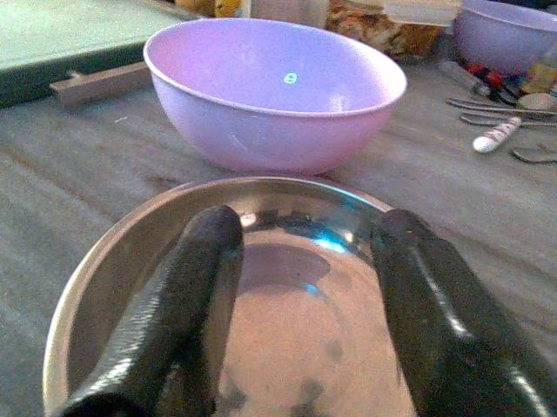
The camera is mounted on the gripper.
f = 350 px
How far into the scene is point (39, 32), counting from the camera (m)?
0.295 m
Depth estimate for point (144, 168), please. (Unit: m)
0.203 m
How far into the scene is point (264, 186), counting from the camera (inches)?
6.8 in
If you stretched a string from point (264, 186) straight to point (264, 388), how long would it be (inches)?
3.5 in
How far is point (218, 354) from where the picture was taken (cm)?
7.0 cm
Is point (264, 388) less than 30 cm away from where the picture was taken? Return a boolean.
true
